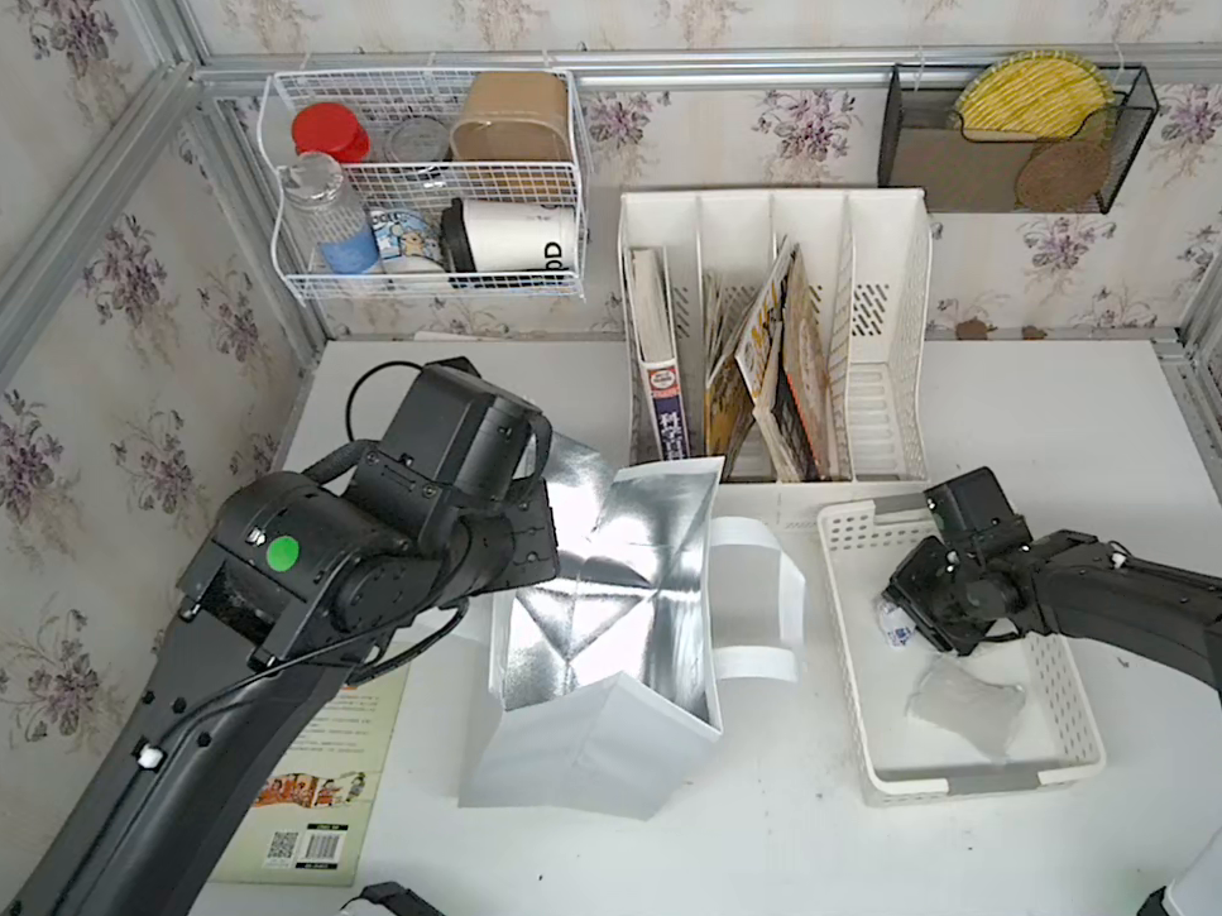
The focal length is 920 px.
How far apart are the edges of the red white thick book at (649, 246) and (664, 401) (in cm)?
19.1
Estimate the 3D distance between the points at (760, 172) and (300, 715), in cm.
84.2
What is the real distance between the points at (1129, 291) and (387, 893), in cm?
109.4
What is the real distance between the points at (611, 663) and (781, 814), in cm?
21.6
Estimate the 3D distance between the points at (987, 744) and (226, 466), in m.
0.885
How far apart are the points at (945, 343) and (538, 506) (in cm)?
81.9
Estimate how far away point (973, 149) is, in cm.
94.9
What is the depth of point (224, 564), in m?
0.395
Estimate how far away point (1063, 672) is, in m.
0.859
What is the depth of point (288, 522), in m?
0.396
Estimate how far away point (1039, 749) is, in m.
0.877
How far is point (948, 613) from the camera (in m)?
0.831
